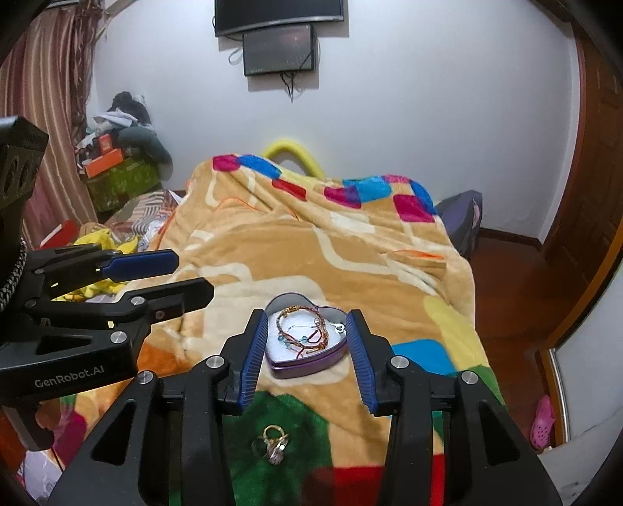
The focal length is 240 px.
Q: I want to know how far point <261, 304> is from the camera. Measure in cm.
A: 31cm.
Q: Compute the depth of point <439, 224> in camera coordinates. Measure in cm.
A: 57cm.
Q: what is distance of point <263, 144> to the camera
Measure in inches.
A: 53in.
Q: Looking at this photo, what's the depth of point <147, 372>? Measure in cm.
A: 6cm.
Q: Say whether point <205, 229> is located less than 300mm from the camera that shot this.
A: No.
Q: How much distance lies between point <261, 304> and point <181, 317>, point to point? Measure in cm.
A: 11cm.
